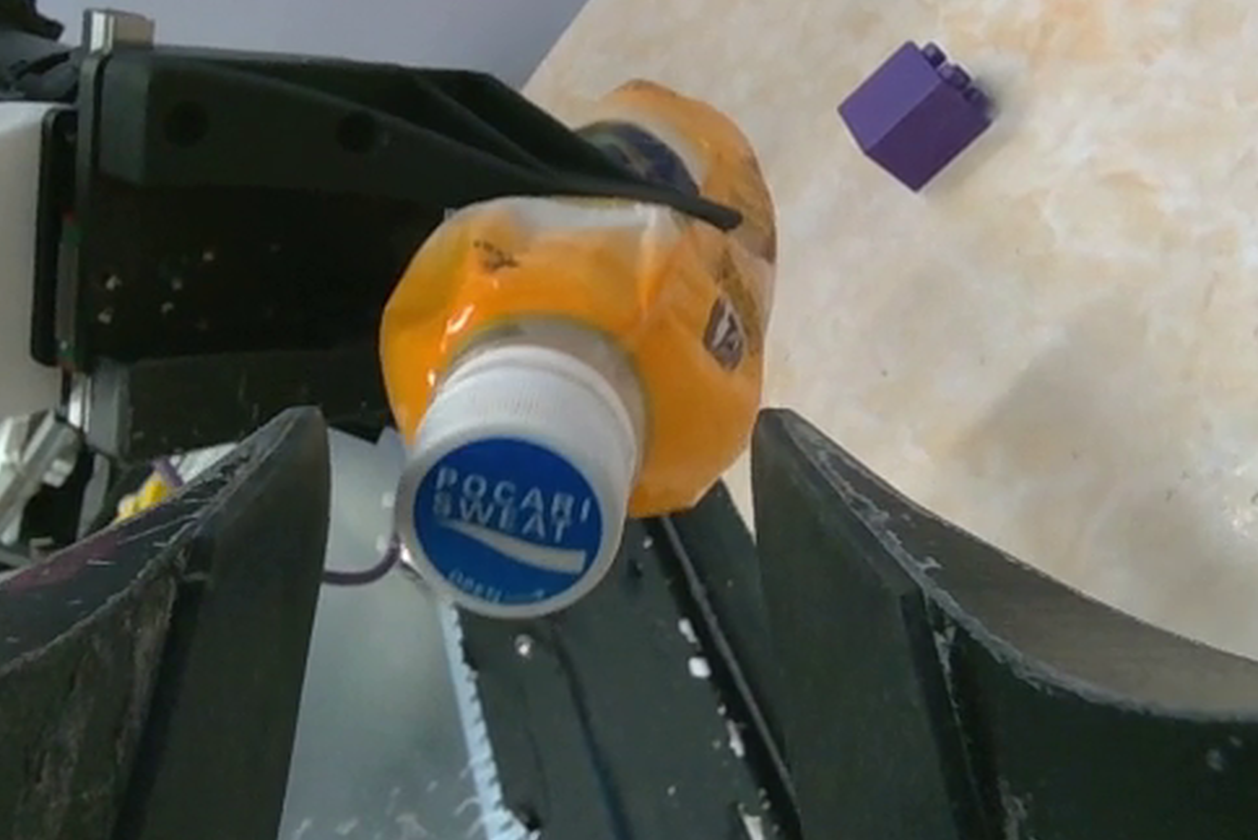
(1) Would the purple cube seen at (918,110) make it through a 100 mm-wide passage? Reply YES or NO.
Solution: YES
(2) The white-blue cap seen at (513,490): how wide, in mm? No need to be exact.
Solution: The physical width of the white-blue cap seen at (513,490) comes out to 28 mm.
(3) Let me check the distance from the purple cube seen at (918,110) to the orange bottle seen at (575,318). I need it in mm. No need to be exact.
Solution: The straight-line distance between the purple cube seen at (918,110) and the orange bottle seen at (575,318) is 273 mm.
